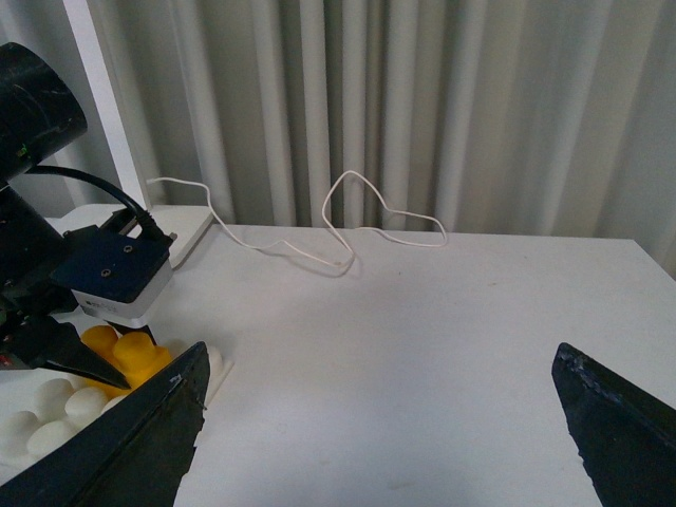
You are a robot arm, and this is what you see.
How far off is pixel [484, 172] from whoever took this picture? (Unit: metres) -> 0.577 m
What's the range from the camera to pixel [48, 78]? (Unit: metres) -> 0.221 m
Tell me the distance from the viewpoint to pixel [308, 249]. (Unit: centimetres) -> 53.3 cm
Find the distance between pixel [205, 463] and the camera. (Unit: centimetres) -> 28.7 cm
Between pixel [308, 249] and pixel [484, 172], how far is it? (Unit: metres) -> 0.265 m
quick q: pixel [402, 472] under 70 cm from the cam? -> Yes
